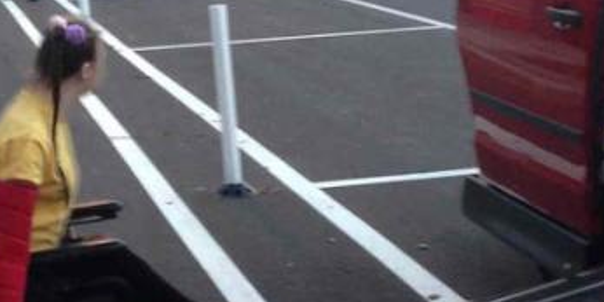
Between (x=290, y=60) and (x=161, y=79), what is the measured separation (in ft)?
4.81

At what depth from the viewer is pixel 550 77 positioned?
18.2 ft

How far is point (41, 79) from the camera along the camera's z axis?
4556 mm

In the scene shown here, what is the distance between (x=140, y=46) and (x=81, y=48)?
35.9 feet

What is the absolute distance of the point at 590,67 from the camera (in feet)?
17.3

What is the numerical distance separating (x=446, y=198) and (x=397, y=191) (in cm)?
33

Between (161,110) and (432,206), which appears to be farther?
(161,110)

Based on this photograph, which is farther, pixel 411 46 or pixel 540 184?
pixel 411 46

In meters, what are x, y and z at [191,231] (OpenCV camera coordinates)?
(-0.57, 0.42, 7.76)

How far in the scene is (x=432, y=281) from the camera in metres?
6.68

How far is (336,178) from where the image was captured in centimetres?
886

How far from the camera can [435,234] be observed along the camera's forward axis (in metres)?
7.50

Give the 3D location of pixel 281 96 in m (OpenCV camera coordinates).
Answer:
(-0.16, -0.43, 11.90)

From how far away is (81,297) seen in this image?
183 inches

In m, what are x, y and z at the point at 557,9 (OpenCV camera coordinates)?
(0.93, -0.51, 5.48)

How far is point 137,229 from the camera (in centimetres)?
785

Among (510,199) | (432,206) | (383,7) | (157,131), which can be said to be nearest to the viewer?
(510,199)

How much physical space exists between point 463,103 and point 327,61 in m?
2.72

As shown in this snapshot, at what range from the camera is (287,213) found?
806cm

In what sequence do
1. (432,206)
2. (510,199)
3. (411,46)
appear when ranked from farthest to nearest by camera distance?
(411,46) > (432,206) > (510,199)

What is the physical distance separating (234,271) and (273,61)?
7.07 m

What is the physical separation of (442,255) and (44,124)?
304cm

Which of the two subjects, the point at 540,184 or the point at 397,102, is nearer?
the point at 540,184
